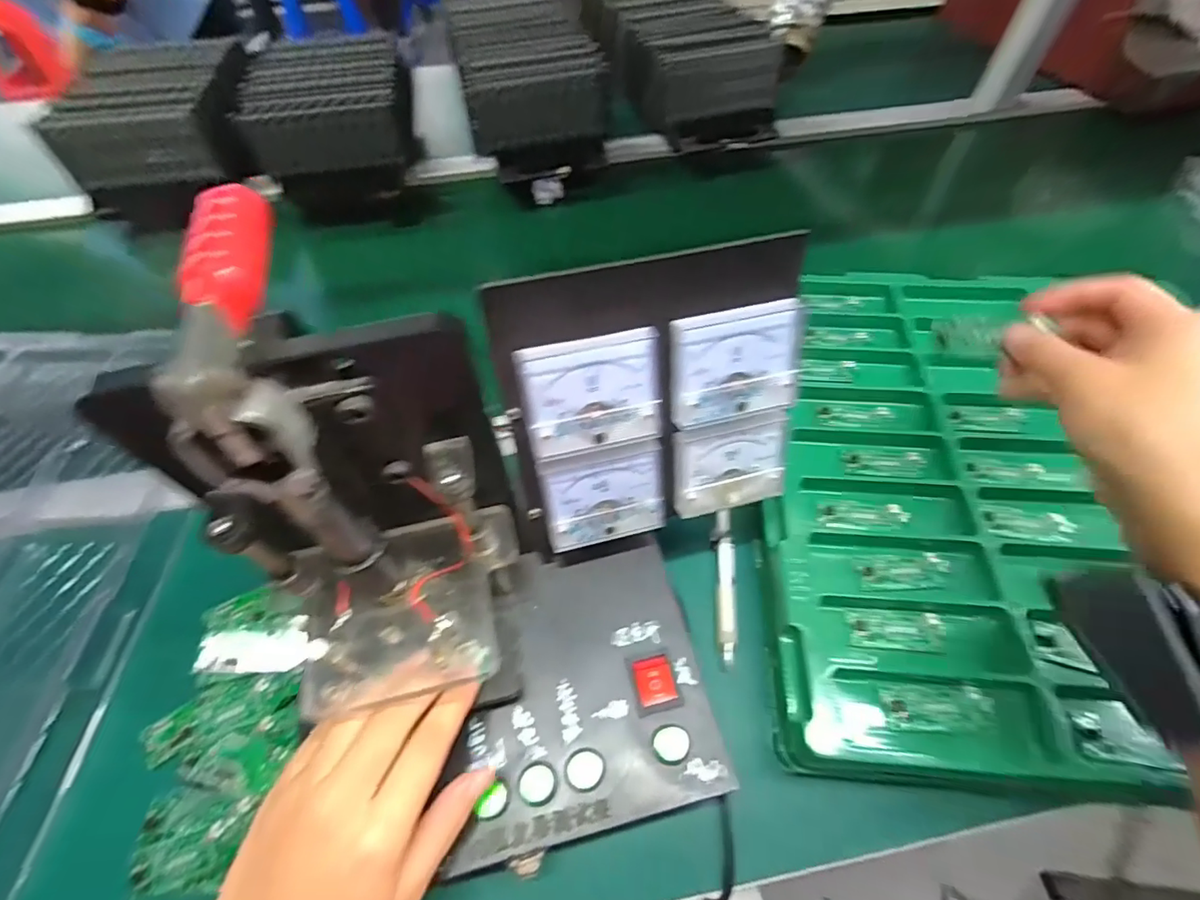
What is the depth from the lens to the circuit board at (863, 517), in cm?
35.8
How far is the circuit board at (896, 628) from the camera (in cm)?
31.5
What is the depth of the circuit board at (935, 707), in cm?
29.2
